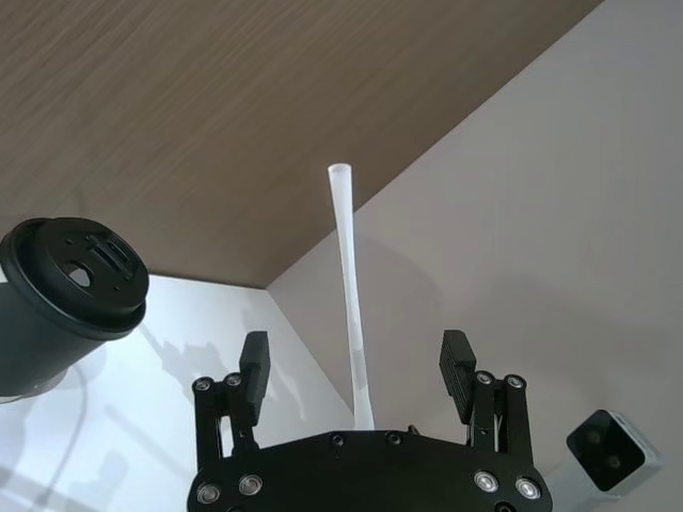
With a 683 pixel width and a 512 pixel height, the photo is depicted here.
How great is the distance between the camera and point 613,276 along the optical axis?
25.71 inches

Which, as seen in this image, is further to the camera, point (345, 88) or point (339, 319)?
point (339, 319)

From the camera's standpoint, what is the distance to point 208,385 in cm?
15.2

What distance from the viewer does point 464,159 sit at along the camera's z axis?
0.75 m

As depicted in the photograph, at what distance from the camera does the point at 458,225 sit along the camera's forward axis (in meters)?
0.75

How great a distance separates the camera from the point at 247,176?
1.599 feet

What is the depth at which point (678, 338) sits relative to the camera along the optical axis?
0.62 metres

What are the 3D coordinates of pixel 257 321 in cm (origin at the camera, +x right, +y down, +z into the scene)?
(-14.0, 10.8, 71.0)

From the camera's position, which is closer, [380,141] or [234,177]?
[234,177]

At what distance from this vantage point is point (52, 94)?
0.27 meters

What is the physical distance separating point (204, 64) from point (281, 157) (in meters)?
0.18

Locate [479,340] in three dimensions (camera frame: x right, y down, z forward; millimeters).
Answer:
(238, 142, 716)

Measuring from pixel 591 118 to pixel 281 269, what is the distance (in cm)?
60.3

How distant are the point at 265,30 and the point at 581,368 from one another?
65.2 centimetres

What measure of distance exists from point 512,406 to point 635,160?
2.255 ft

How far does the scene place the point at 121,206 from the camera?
39.5 centimetres

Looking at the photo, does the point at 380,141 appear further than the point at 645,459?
Yes

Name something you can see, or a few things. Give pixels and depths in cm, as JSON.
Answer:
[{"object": "domed black lid", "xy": [80, 272], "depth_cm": 24.2}]
